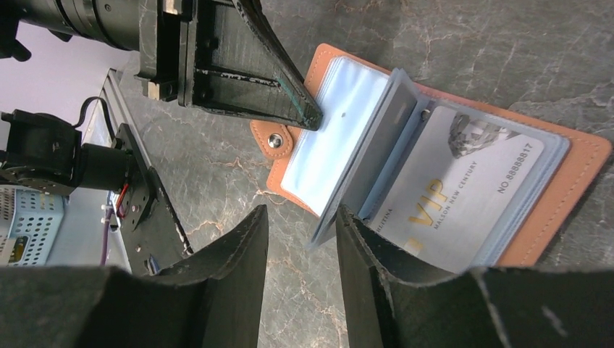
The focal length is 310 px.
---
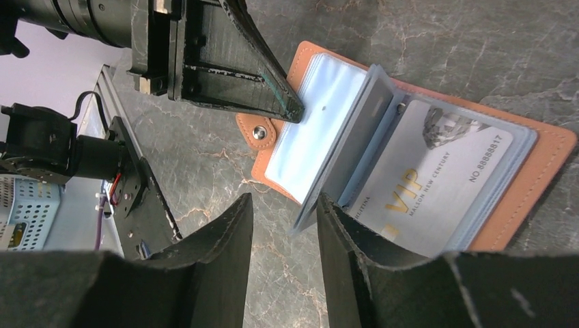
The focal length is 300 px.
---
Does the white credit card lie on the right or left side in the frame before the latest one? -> right
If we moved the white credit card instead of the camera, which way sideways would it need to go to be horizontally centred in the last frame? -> left
